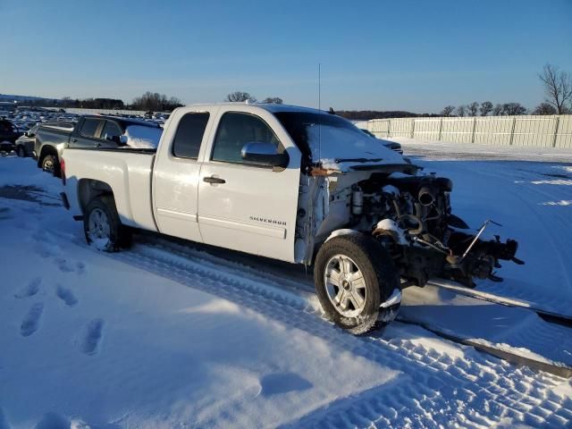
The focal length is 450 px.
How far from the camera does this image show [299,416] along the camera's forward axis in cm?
267

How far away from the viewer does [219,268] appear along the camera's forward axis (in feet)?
17.5

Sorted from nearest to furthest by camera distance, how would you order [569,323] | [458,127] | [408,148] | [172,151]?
[569,323], [172,151], [408,148], [458,127]

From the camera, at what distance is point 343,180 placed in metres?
4.13

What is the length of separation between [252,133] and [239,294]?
5.32ft

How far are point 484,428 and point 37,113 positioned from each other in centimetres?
6101

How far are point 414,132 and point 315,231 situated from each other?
46.9m

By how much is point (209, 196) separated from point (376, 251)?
188 cm

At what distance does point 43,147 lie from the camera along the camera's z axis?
42.5 feet

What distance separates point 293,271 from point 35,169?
37.0ft

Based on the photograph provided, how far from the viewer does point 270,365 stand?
3217mm

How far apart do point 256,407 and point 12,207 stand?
7235 millimetres

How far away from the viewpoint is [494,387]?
3.10m

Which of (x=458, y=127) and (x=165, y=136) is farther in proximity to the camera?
(x=458, y=127)

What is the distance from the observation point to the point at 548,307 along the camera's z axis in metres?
4.46

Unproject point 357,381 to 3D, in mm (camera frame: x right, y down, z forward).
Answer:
(487, 1128, 3072)

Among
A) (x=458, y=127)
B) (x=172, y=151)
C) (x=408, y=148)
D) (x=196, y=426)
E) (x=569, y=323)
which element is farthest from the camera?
(x=458, y=127)

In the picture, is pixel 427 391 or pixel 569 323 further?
pixel 569 323

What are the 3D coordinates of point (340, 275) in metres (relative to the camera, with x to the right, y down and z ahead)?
(0.47, 0.54, 3.97)

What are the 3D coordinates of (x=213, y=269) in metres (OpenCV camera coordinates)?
(-0.85, 0.64, 5.28)

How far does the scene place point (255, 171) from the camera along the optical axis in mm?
4363

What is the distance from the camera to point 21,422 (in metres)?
2.51

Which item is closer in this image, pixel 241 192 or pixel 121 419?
pixel 121 419
